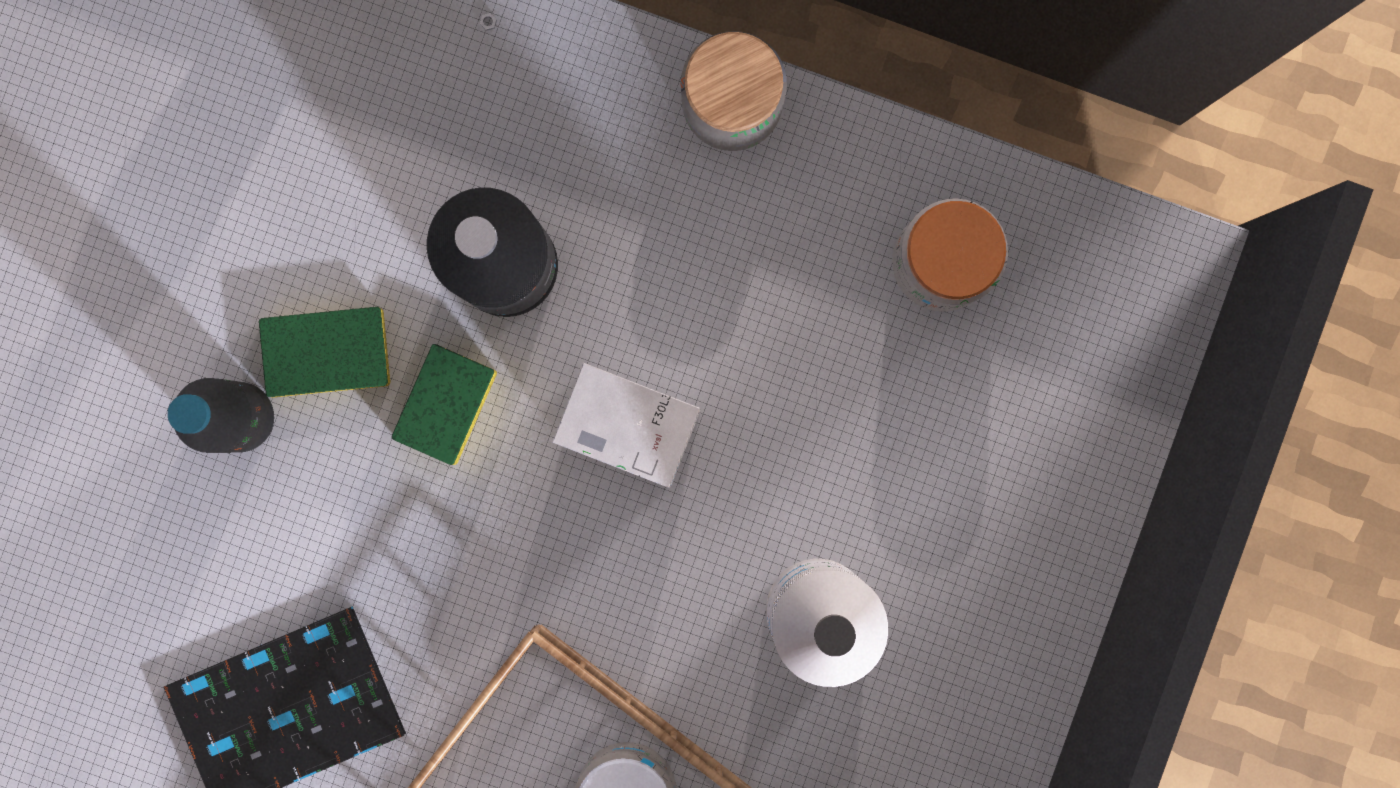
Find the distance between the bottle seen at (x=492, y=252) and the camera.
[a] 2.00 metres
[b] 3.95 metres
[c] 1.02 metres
a

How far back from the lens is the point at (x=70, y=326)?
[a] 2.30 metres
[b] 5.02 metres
a

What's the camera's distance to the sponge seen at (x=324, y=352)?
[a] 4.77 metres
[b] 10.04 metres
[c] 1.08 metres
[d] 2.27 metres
d

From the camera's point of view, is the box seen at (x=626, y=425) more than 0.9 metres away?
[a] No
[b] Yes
b

